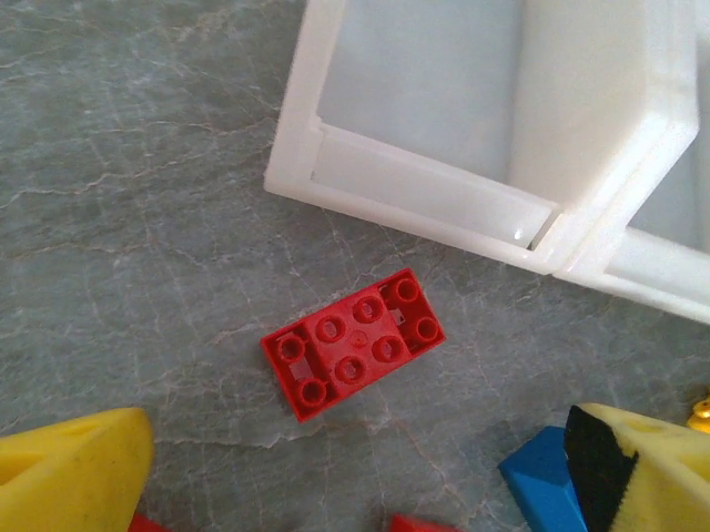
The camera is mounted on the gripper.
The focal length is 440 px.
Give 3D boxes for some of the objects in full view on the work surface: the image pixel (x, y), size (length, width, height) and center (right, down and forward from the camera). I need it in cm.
- red plastic object: [325, 357], [6.2, 3.2, 2.3], [-0.1, 2.9, 16.5] cm

